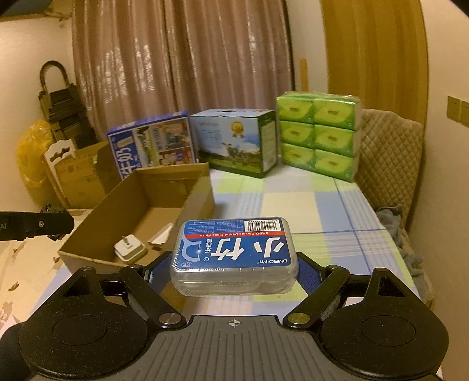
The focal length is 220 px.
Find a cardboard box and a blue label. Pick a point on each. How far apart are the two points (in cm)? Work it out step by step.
Cardboard box: at (158, 140), depth ≈ 65.7 cm
Blue label: at (249, 242), depth ≈ 13.1 cm
Offset across the image ≈ 33.7 cm
Depth offset = 65.7 - 13.1 = 52.6 cm
Straight-line distance = √(offset across the image² + depth offset²) = √(33.7² + 52.6²) = 62.5 cm
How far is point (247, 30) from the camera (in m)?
1.18
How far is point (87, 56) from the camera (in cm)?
131.3
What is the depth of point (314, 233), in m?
0.46
